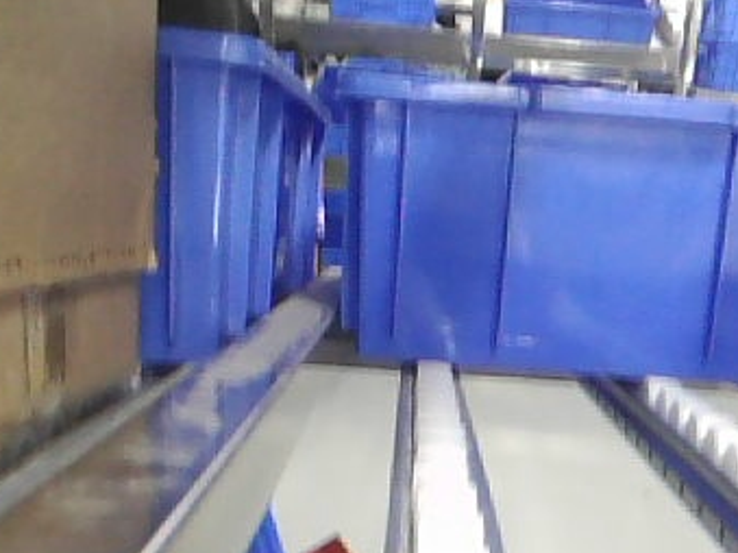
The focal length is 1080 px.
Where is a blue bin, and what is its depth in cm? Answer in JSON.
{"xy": [240, 118], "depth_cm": 58.5}
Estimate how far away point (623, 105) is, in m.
0.659
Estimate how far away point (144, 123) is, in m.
0.526
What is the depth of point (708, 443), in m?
0.538
